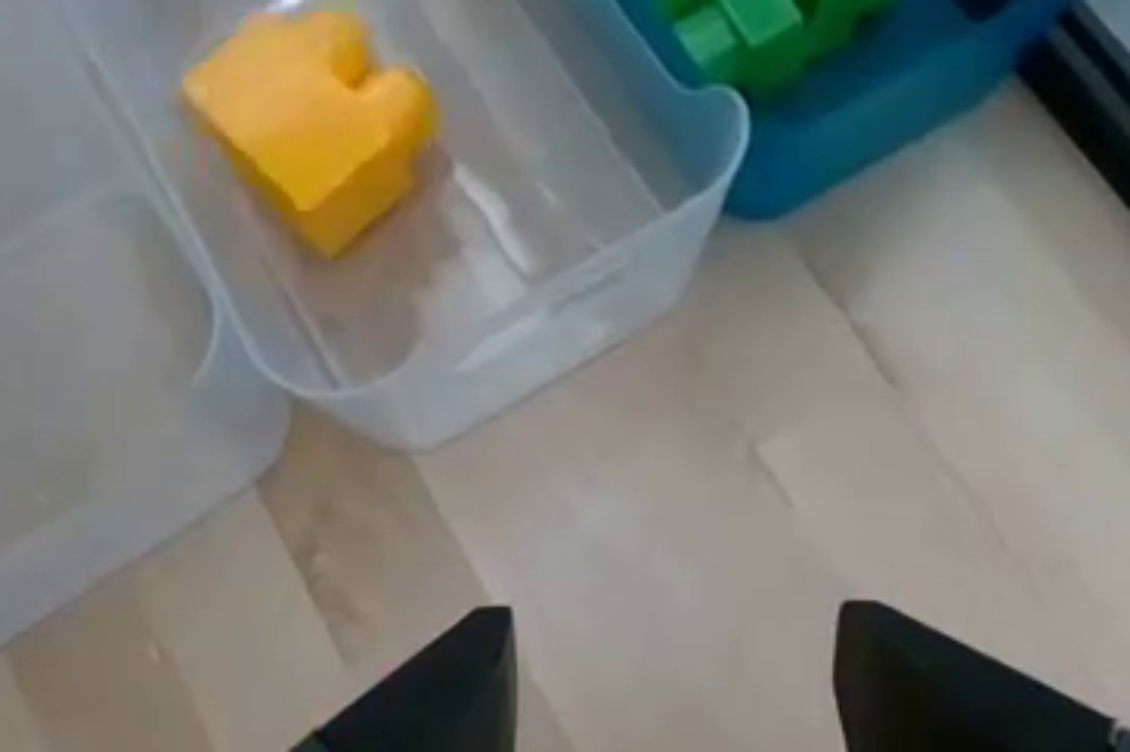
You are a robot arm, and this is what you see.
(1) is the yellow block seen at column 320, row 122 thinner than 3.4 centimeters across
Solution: no
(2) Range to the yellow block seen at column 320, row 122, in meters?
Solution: Looking through the camera, the yellow block seen at column 320, row 122 is about 0.306 meters away.
